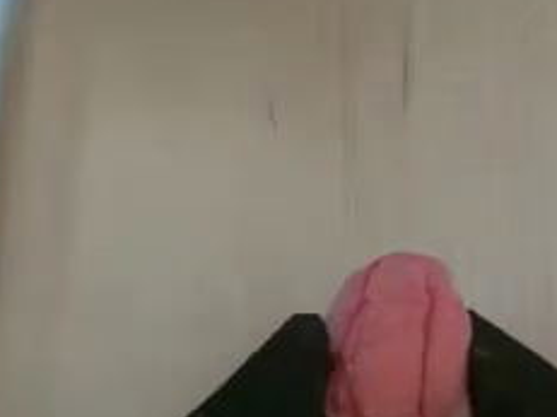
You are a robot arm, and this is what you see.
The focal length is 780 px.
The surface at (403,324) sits 4in from the camera.
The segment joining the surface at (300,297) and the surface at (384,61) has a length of 2in.
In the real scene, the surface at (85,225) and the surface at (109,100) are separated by 1in, point to point.
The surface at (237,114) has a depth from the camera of 5in.
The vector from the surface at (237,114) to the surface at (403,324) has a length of 2in.
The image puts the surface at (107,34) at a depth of 6in.
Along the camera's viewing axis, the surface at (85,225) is 5in out.
